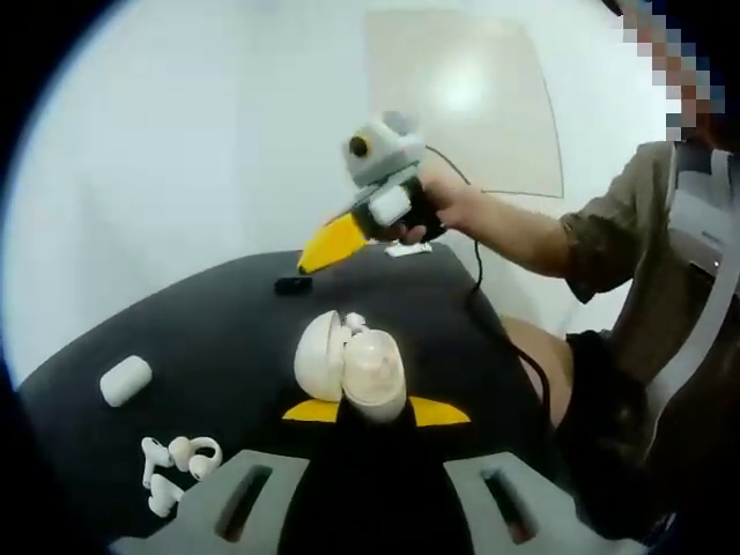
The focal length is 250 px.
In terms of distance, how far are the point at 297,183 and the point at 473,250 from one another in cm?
58.3

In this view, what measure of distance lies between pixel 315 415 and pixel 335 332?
0.044m

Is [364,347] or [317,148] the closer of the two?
[364,347]

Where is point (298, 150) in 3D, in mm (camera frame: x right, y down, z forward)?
(-260, -424, 665)

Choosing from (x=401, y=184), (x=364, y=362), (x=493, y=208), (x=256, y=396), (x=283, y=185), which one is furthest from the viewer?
(x=283, y=185)

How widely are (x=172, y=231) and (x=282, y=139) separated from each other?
1.482 feet

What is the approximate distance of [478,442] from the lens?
0.063 metres

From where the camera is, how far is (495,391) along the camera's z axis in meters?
0.122

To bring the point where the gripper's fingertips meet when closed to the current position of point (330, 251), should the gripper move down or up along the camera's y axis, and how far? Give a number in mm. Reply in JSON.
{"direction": "up", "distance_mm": 72}

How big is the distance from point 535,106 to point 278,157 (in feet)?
2.809

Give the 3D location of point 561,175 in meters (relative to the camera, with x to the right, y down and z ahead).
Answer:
(0.568, -0.343, 0.556)

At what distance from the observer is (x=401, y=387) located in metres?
0.099

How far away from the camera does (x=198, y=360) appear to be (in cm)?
16.6

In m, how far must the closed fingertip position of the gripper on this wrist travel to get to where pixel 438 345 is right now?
0.073

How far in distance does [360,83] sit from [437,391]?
0.816 metres

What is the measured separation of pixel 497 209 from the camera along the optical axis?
0.237 meters

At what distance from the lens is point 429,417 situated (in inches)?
3.24

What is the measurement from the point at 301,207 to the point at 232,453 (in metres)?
0.742

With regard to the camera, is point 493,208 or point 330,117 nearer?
point 493,208

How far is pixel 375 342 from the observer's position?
0.373 feet

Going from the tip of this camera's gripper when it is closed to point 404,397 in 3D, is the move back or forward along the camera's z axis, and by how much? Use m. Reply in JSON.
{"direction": "back", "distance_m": 0.024}

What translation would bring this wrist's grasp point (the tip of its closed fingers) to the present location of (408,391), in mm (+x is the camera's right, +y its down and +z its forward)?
(19, 12, 9)

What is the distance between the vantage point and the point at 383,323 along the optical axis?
22.2 centimetres

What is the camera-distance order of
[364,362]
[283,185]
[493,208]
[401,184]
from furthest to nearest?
[283,185]
[493,208]
[401,184]
[364,362]

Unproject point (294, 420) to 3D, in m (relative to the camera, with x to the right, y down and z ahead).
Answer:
(-0.032, 0.051, 0.078)

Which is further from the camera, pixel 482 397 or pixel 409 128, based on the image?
pixel 409 128

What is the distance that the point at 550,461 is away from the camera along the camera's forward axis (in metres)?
0.067
